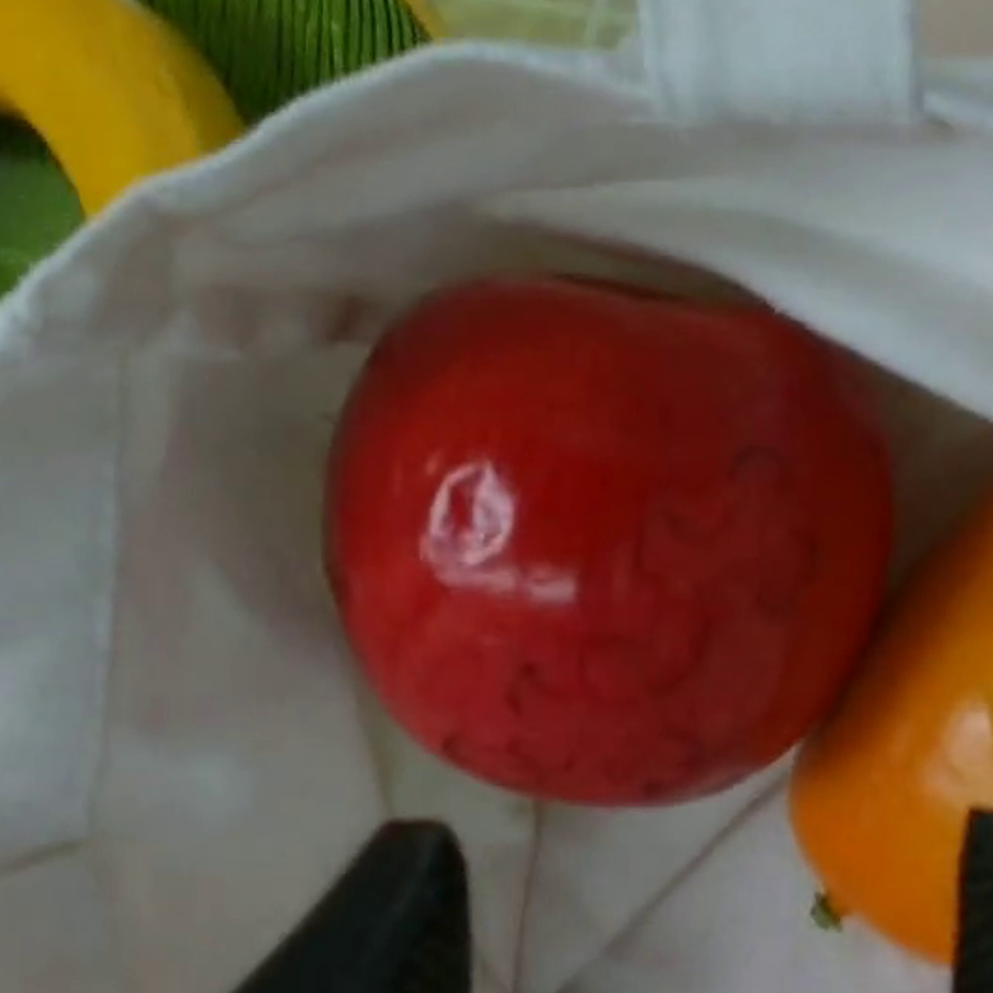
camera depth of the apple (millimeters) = 195
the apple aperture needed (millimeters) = 72
